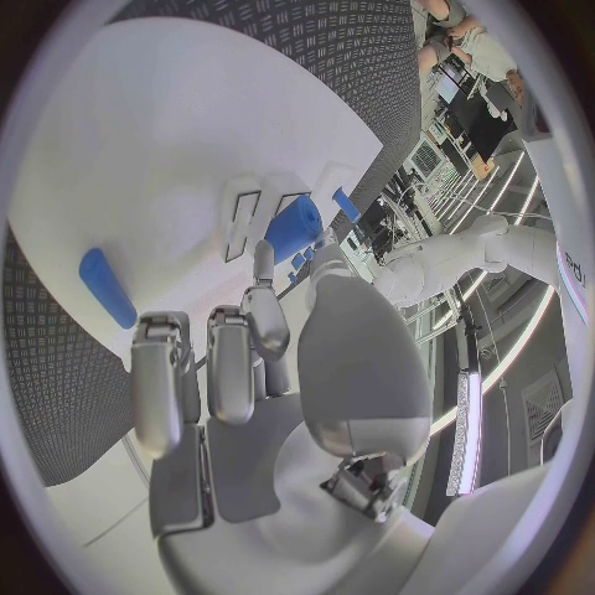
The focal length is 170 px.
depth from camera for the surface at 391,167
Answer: about 14.5 inches
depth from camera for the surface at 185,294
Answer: about 5.4 inches
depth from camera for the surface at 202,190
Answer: about 3.2 inches
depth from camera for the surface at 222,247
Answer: about 5.1 inches
